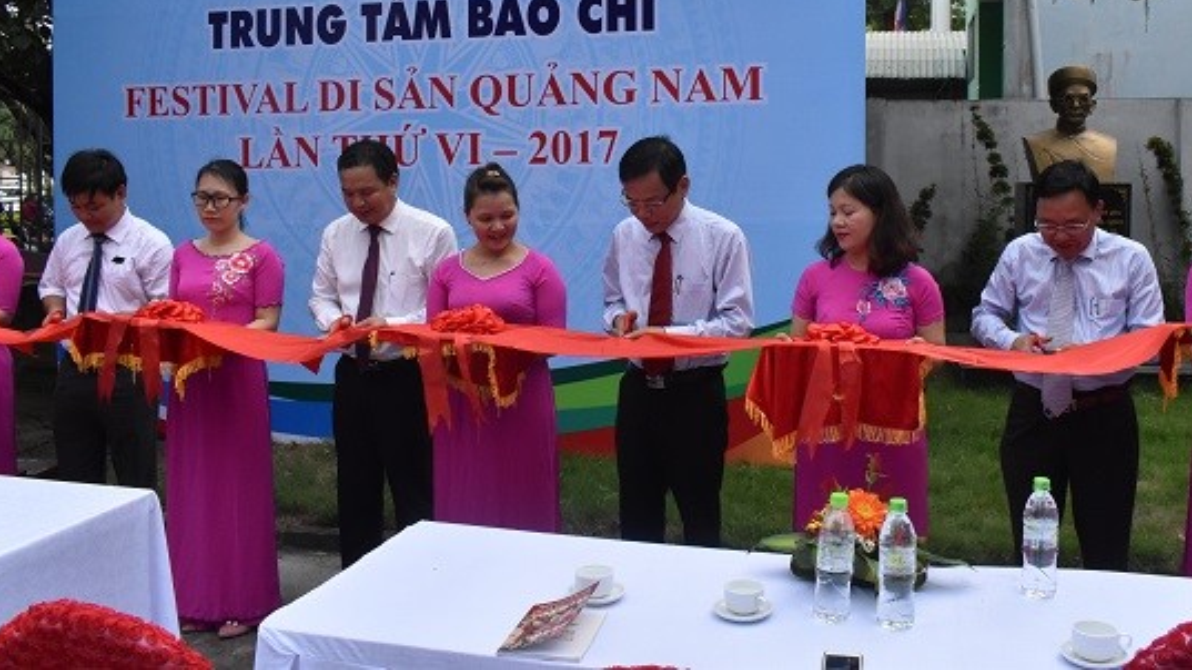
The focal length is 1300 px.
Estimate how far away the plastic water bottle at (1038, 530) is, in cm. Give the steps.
Opposite edges: (1042, 476), (1038, 599)
True size ≈ 25.3 cm
Apparent size = √((1042 − 1038)² + (599 − 476)²) = 123 px
Depth = focal length × true size / apparent size = 1300 × 25.3 / 123 = 267.4 cm
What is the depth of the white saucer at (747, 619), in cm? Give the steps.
Opposite edges: (712, 612), (772, 613)
True size ≈ 11.5 cm
Apparent size = √((772 − 712)² + (613 − 612)²) = 60 px
Depth = focal length × true size / apparent size = 1300 × 11.5 / 60 = 249.2 cm
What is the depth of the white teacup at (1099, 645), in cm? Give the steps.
Opposite edges: (1067, 642), (1130, 642)
True size ≈ 11.0 cm
Apparent size = 1130 − 1067 = 63 px
Depth = focal length × true size / apparent size = 1300 × 11.0 / 63 = 227.0 cm
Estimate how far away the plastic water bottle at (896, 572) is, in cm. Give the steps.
Opposite edges: (901, 497), (895, 631)
True size ≈ 25.8 cm
Apparent size = √((901 − 895)² + (631 − 497)²) = 134 px
Depth = focal length × true size / apparent size = 1300 × 25.8 / 134 = 250.3 cm
